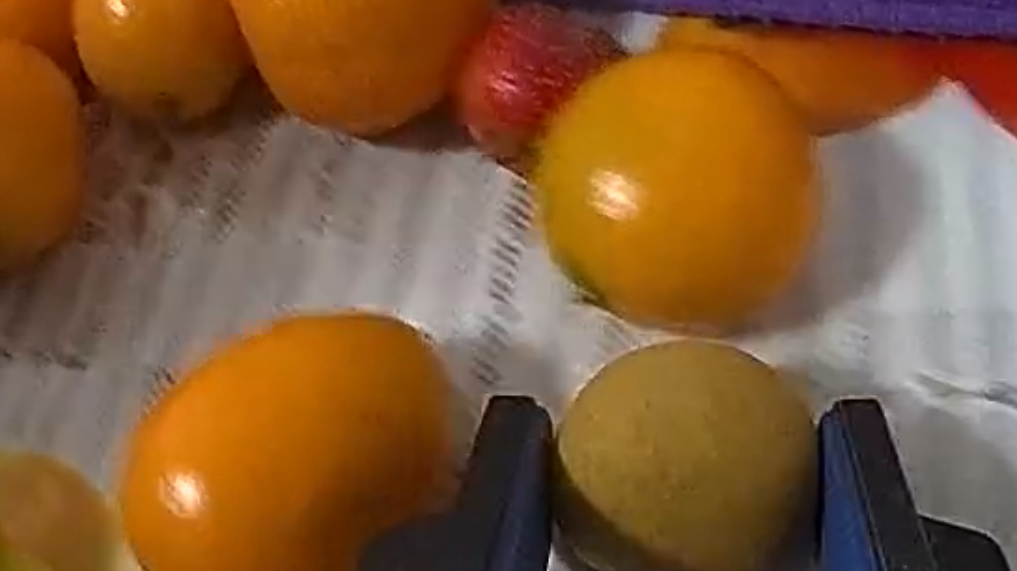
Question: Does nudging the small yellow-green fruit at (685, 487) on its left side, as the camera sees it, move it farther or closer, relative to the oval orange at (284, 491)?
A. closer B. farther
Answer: B

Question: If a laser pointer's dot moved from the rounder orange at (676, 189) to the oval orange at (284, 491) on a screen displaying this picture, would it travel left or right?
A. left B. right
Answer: A

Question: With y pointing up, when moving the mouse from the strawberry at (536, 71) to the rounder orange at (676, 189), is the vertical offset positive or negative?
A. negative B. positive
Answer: A

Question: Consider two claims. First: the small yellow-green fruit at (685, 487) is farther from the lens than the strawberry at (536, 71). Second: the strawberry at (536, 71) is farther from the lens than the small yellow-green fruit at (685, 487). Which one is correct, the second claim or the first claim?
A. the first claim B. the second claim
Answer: B

